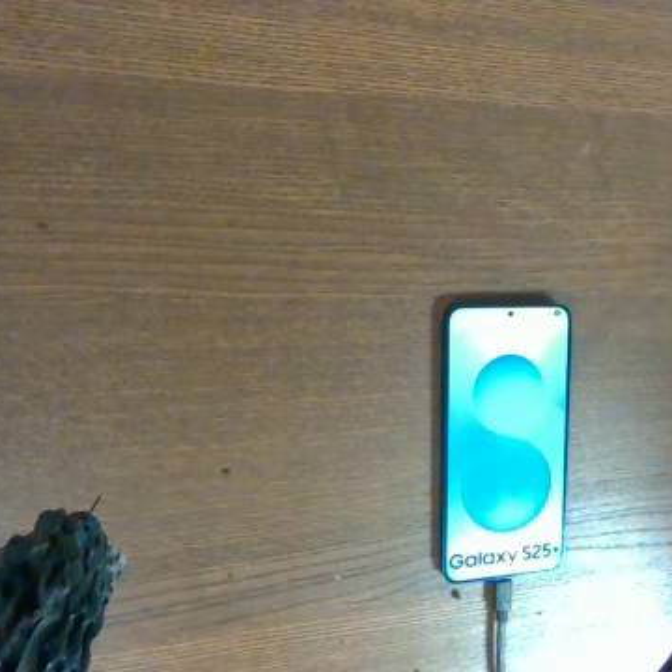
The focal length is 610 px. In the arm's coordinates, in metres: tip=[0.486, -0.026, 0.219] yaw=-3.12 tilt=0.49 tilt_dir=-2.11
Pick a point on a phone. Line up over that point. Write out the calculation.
Phone: pixel (508, 342)
Spot straight below the gripper: (285, 380)
Gap right in the picture ~ 0.121 m
Gap up in the picture ~ 0.019 m
Picture right, in the arm's axes = (cos(yaw), sin(yaw)) = (cos(-3.12), sin(-3.12)) = (-1.000, -0.022)
Picture up, in the arm's axes = (-sin(yaw), cos(yaw)) = (0.022, -1.000)
Move = gap right * picture right + gap up * picture up = 0.121 * (-1.000, -0.022) + 0.019 * (0.022, -1.000) = (-0.121, -0.022) m
New position = tip + move = (0.486, -0.026) + (-0.121, -0.022) = (0.365, -0.048) m
Length of the move = sqrt((-0.121)**2 + (-0.022)**2) = 0.123 m
Lined up to begin with (within 0.02 m)? 0.123 >= 0.02, so no
